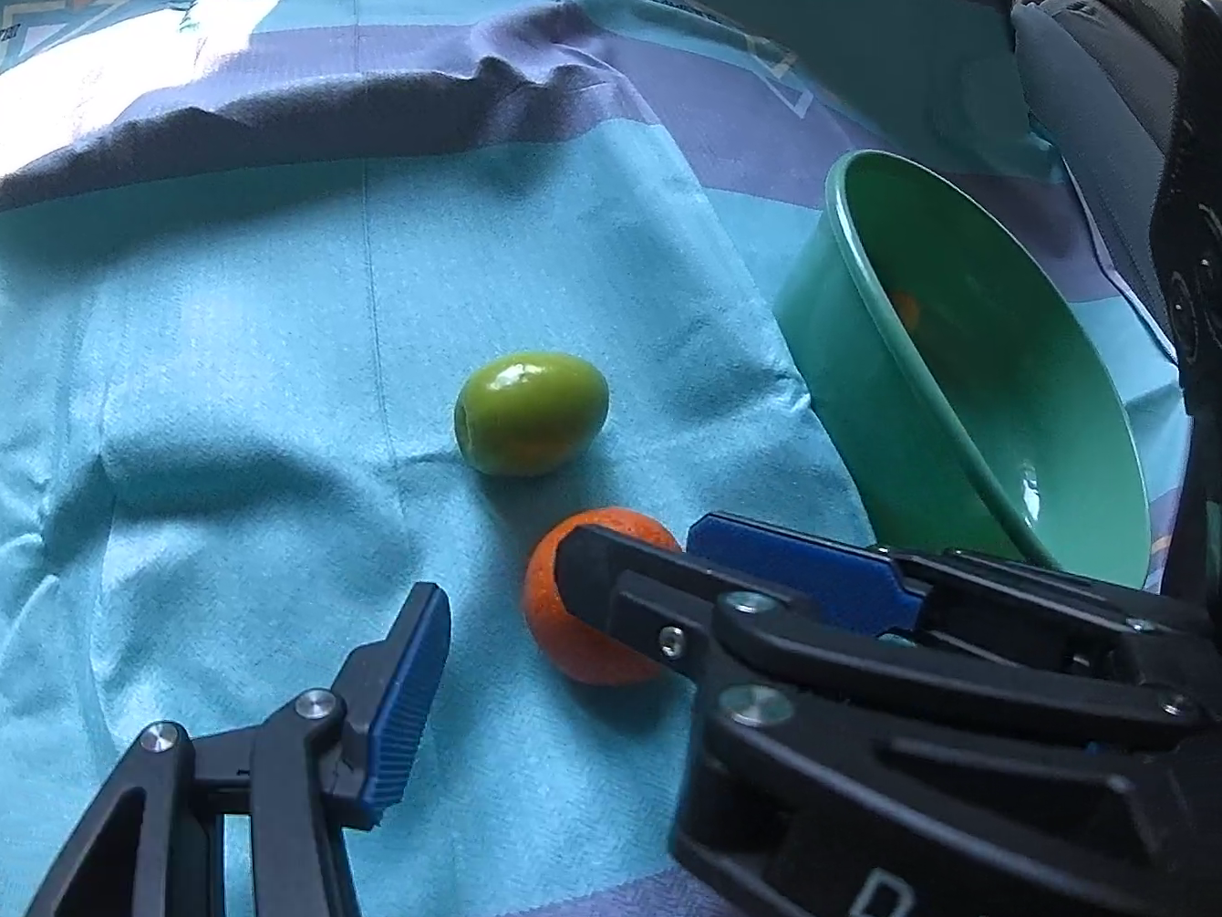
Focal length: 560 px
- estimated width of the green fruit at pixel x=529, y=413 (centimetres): 4.1
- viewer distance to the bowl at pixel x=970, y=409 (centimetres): 24.1
